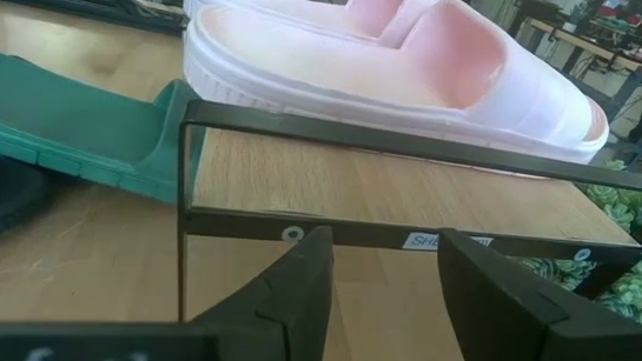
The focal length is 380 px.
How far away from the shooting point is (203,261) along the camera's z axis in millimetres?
295

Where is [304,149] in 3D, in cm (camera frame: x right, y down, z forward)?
(-0.7, -1.3, 16.1)

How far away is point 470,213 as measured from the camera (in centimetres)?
15.3

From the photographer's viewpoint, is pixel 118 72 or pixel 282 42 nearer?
pixel 282 42

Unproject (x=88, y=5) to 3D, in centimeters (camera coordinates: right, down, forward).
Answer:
(-38.3, -29.0, 64.8)

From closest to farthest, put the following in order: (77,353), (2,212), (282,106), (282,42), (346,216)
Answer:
1. (77,353)
2. (346,216)
3. (282,106)
4. (282,42)
5. (2,212)

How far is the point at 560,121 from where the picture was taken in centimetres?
17.7

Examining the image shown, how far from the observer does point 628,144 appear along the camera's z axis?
202.0 cm

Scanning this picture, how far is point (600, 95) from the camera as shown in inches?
81.42

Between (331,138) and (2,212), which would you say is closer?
(331,138)

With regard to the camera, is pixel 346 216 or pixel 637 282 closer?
pixel 346 216

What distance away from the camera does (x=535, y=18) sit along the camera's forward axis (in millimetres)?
2555

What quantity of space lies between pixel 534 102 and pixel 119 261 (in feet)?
0.920

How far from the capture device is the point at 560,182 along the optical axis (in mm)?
195

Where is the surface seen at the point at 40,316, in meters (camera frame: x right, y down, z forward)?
(-0.165, 0.081, 0.230)

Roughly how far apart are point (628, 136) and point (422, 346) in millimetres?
2479

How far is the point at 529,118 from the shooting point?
6.87 inches

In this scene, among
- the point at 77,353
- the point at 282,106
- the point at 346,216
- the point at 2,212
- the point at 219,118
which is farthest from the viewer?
the point at 2,212

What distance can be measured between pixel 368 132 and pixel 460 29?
0.413 ft

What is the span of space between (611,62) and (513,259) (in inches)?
95.44

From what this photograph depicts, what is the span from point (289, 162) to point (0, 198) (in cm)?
23.6

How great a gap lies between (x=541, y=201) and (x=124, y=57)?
579mm

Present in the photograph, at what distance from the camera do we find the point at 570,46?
2295mm
